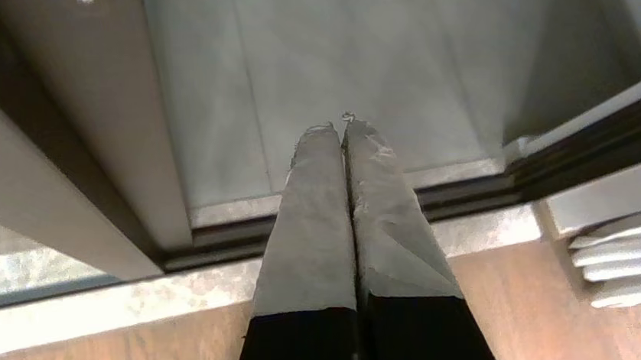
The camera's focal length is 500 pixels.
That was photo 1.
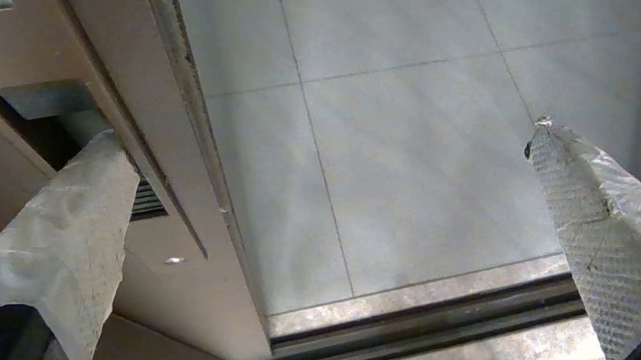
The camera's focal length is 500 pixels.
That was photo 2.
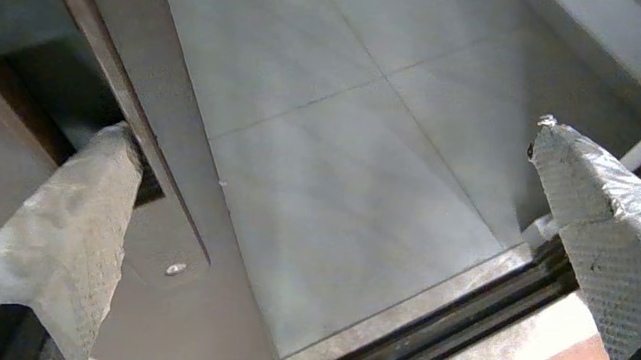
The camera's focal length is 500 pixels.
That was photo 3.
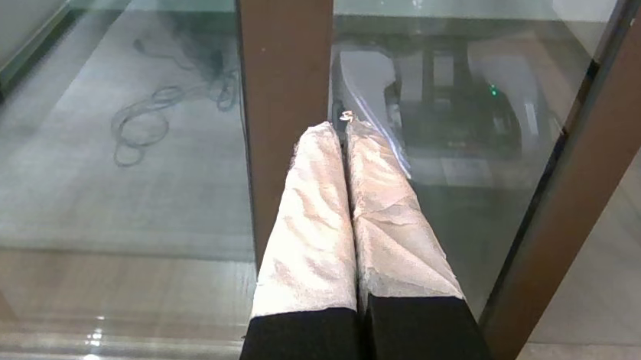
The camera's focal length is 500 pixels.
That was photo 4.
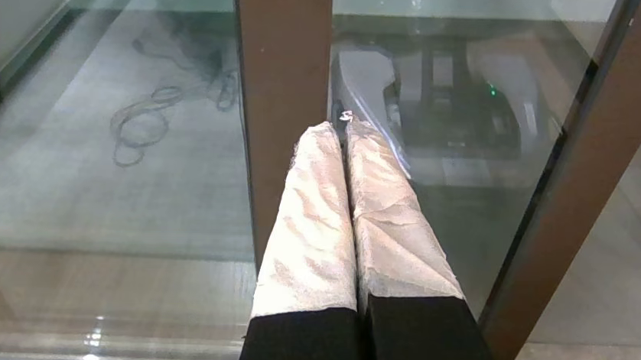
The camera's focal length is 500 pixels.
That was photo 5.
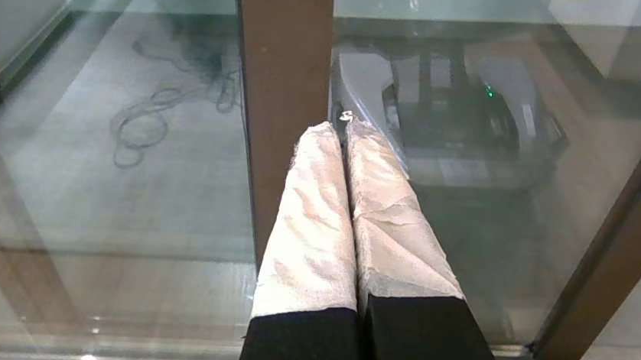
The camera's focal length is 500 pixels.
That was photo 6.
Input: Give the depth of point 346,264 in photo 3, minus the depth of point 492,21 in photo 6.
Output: 69.1 cm
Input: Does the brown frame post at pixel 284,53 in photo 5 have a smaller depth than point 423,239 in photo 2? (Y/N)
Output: Y
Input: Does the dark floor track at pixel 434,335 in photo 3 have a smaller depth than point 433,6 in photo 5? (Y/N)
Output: N
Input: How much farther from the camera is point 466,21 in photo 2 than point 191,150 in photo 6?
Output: 81.8 cm
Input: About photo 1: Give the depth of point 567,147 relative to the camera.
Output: 111.7 cm
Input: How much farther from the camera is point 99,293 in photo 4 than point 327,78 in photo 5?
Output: 36.2 cm
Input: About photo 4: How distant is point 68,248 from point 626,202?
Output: 81.8 cm
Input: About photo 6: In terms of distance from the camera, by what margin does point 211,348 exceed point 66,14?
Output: 52.2 cm
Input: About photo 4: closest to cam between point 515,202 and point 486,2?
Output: Point 486,2
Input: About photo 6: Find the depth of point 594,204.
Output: 70.5 cm
